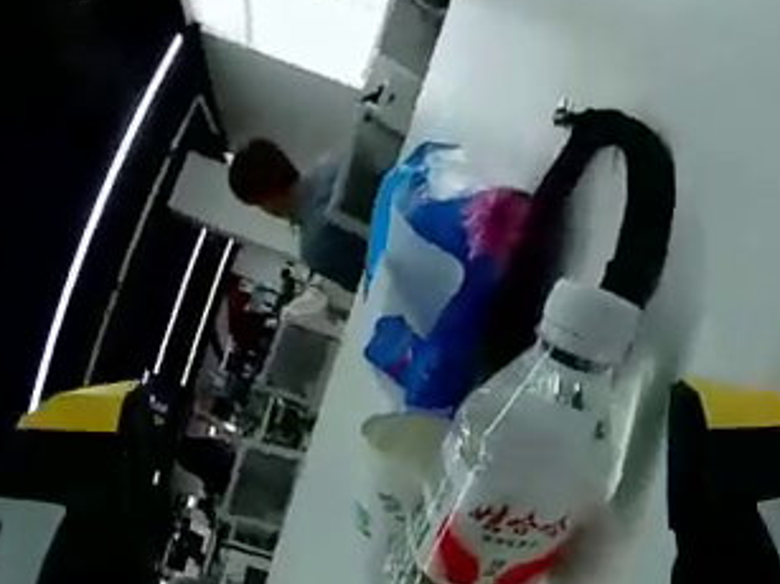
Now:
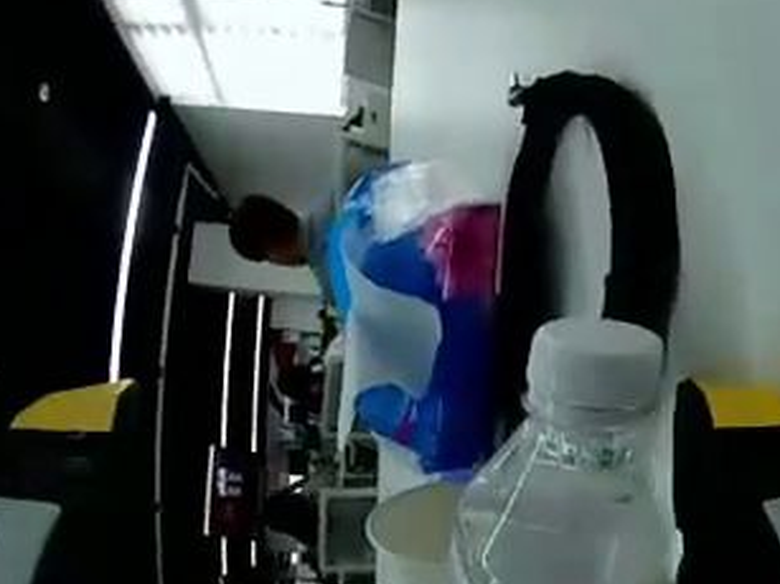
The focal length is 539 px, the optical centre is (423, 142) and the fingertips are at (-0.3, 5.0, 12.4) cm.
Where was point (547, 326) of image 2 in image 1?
[564, 280]
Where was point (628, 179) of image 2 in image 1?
[643, 197]
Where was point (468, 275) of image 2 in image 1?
[496, 244]
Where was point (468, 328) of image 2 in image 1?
[480, 289]
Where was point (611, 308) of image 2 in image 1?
[607, 283]
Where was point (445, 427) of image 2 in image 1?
[438, 368]
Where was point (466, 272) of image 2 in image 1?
[495, 241]
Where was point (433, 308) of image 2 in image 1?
[459, 264]
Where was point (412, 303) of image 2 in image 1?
[443, 256]
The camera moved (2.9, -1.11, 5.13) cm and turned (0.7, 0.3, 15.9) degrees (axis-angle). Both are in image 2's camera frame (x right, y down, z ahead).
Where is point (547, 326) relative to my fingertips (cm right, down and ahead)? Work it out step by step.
Same point in image 1: (564, 280)
Lens distortion: small
Corrected for the turn = (564, 280) rotated by (-0.7, -0.3, -15.9) degrees = (595, 243)
Disparity in y = 243 - 326 = -83 px
Pixels from centre = 243 - 142 = 101 px
Depth = (focal length · move down - pixels from centre · move ahead) / disparity = (539 · (-1.11) - 101 · 5.13) / (-83) = (-598.29 - 518.13) / (-83) = -1116.42 / (-83) = 13.5 cm
Right of the camera ≈ 3.3 cm
Down from the camera ≈ 4.9 cm
From the fingertips = (right, down, depth) - fingertips = (3.3, 4.9, 13.5) - (-0.3, 5.0, 12.4) = (3.6, -0.1, 1.1) cm
Between the fingers? maybe
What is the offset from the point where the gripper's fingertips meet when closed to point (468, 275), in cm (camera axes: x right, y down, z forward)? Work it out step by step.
Same point in image 1: (496, 244)
Lens distortion: small
Corrected for the turn = (496, 244) rotated by (-0.7, -0.3, -15.9) degrees = (519, 227)
Disparity in x = 519 - 468 = 51 px
Pixels from centre = 519 - 423 = 96 px
Depth = (focal length · move right - pixels from centre · move ahead) / disparity = (539 · 2.9 - 96 · 5.13) / 51 = (1563.1 - 492.48) / 51 = 1070.62 / 51 = 21.0 cm
Right of the camera = (x - centre x) · depth / focal length = (468 - 423) · 21.0 / 539 = 1.8 cm
Down from the camera = (y - centre y) · depth / focal length = (275 - 142) · 21.0 / 539 = 5.2 cm
From the fingertips = (right, down, depth) - fingertips = (1.8, 5.2, 21.0) - (-0.3, 5.0, 12.4) = (2.1, 0.2, 8.6) cm
Between the fingers? no
